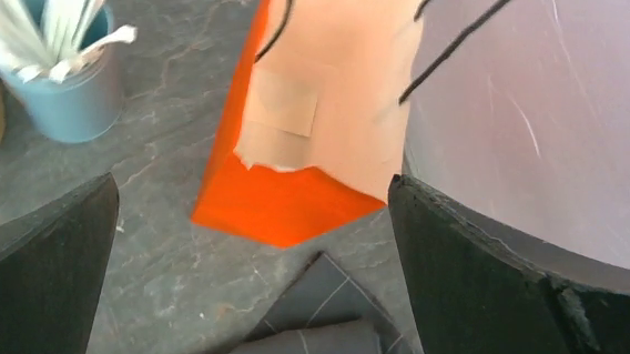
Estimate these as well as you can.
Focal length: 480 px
Ignoring sideways offset, the bag located at column 306, row 155 is ahead of the fingertips along the gripper's pointing direction by 263 mm.
Ignoring sideways offset, the dark grey lined cloth located at column 323, row 303 is ahead of the fingertips along the gripper's pointing direction by 101 mm.
The bag located at column 306, row 155 lies to the gripper's right.
